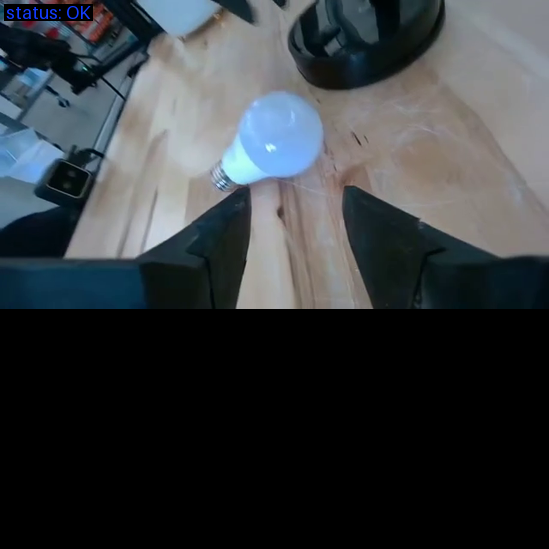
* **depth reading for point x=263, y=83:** 29 centimeters
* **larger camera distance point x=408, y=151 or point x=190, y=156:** point x=190, y=156
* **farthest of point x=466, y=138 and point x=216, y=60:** point x=216, y=60
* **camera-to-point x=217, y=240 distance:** 7 centimeters
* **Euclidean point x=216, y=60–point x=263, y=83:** 13 centimeters
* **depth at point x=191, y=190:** 26 centimeters
